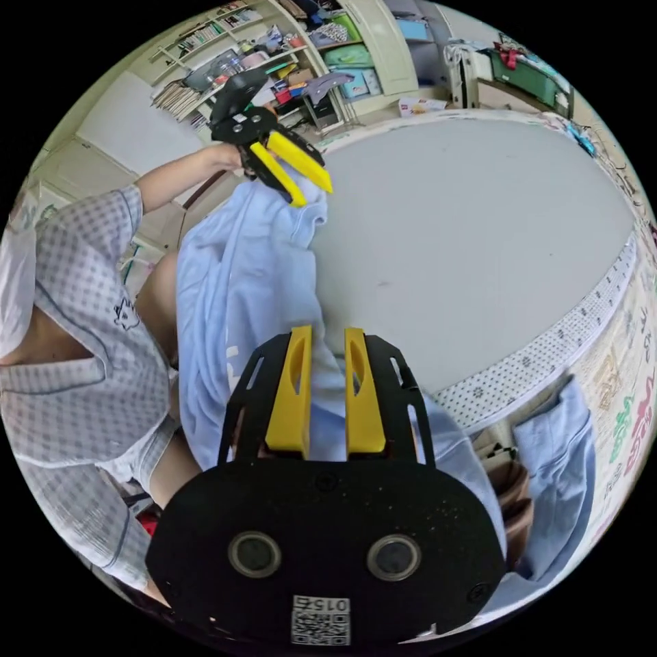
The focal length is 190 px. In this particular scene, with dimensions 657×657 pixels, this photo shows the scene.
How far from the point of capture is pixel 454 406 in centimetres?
15.1

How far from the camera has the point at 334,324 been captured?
0.21 meters

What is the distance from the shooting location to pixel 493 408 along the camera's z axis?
0.447 feet

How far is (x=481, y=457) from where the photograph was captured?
0.13 m
